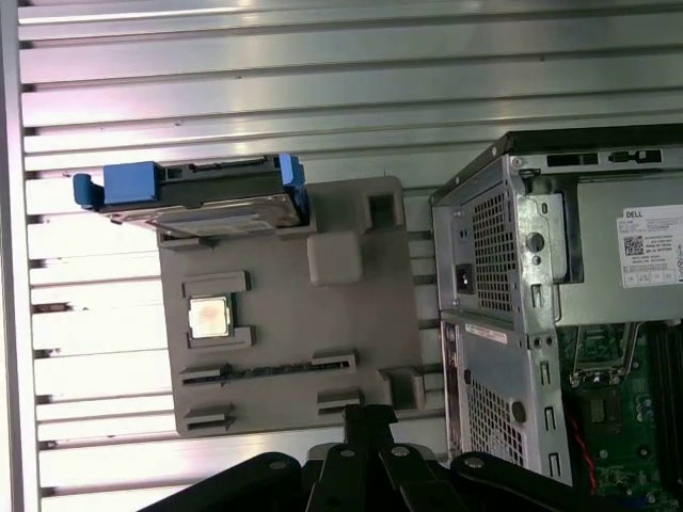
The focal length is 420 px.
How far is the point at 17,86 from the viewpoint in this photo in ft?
1.239

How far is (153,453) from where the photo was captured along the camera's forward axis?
1.209ft

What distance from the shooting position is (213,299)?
0.356 meters

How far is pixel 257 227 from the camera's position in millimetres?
329

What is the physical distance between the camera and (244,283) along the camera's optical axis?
35.7cm

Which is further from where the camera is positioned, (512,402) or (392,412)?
(512,402)

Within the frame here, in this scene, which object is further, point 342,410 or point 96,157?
point 96,157

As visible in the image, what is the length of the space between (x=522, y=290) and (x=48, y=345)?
389mm

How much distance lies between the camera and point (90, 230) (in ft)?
1.231

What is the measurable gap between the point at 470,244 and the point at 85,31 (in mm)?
391

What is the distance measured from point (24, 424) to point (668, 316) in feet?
1.602

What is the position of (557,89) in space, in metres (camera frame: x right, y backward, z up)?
(0.203, -0.391, 0.162)

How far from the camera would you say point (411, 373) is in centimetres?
35.1

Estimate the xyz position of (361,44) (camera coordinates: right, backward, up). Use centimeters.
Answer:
(2.0, -38.7, 20.1)

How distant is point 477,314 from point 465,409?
7.0cm

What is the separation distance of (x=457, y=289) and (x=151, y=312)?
0.267 m

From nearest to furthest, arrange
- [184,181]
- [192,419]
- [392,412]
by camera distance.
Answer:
[392,412]
[184,181]
[192,419]

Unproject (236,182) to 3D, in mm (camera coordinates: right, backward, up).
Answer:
(-55, -224, 42)

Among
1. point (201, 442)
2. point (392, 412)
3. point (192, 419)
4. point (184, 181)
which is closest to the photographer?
point (392, 412)

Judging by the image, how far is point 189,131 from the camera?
1.250 feet

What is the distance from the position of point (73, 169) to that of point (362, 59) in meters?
0.282

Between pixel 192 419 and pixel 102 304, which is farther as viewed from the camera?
pixel 102 304

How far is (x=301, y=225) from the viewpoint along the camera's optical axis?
0.337 metres
